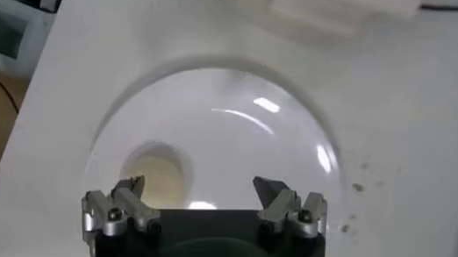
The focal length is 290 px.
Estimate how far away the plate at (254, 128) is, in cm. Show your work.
Actual size ≈ 28.9 cm
Edge pixels: (96, 139), (326, 139)
Size in pixels = 326 − 96 = 230 px
Depth = focal length × actual size ÷ size in pixels = 290 × 28.9 ÷ 230 = 36.4 cm
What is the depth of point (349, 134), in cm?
38.2
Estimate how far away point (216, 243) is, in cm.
13.8
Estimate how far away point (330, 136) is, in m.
0.381
